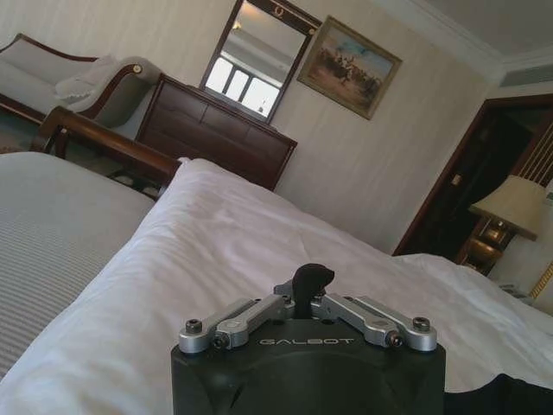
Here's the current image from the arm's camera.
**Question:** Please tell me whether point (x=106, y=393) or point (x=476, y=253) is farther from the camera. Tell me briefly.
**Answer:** Point (x=476, y=253) is the farther one.

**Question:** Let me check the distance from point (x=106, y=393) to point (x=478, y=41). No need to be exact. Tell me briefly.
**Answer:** The distance is about 13 feet.

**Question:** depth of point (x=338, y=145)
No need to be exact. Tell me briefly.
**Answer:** 11 feet or so.

